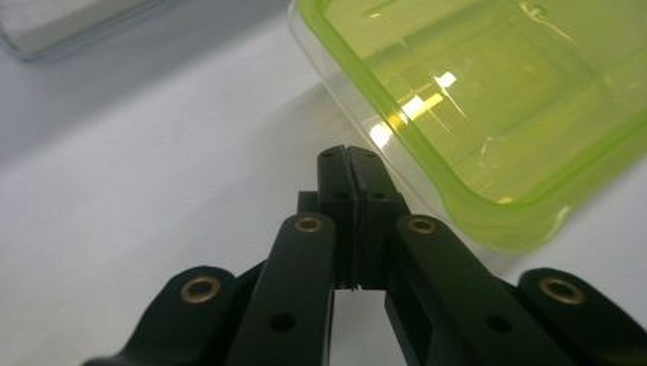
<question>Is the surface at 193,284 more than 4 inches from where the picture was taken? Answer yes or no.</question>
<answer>no</answer>
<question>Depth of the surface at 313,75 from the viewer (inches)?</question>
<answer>6 inches</answer>
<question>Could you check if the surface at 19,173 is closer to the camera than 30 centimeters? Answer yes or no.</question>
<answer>yes</answer>
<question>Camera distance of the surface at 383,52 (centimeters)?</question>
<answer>17 centimeters</answer>
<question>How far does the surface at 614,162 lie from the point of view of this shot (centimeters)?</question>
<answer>15 centimeters</answer>
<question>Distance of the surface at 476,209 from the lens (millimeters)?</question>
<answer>130 millimeters</answer>
